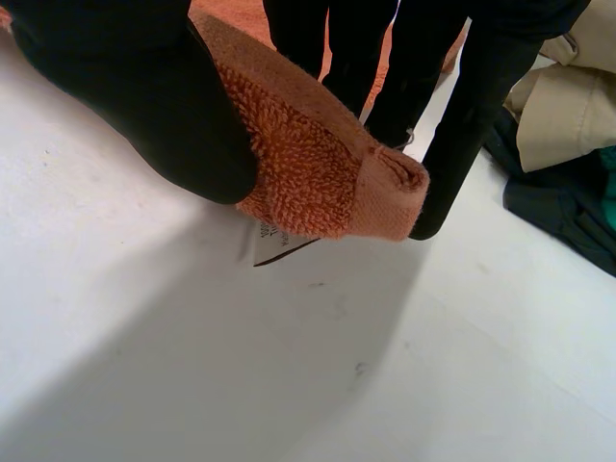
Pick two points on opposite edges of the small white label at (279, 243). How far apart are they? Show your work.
Physical size ~ 2.4 cm
Edge pixels: (253, 243), (310, 243)
Size in pixels = 310 - 253 = 57 px
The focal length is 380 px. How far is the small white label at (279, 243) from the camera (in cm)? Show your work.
Depth = focal length * physical size / size in pixels = 380 * 2.4 / 57 = 16.0 cm
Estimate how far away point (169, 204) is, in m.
0.15
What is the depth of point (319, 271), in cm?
15.3
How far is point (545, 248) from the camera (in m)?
0.22
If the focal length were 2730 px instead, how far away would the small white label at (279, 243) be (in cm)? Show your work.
Depth = focal length * physical size / size in pixels = 2730 * 2.4 / 57 = 114.9 cm
